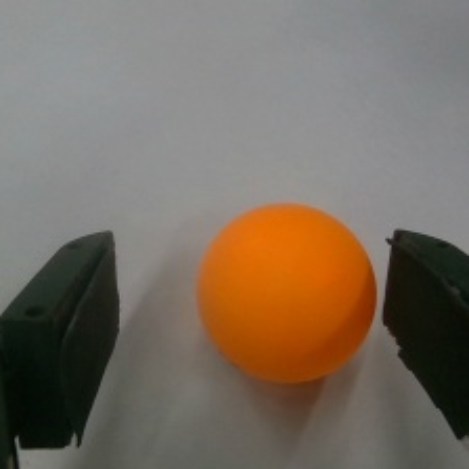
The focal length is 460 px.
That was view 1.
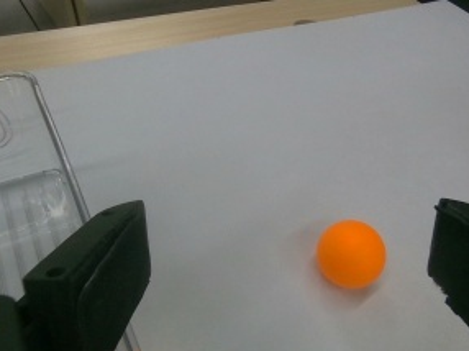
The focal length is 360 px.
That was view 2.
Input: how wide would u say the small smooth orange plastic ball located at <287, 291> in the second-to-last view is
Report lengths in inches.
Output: Edge to edge, the small smooth orange plastic ball located at <287, 291> in the second-to-last view spans 1.5 inches.
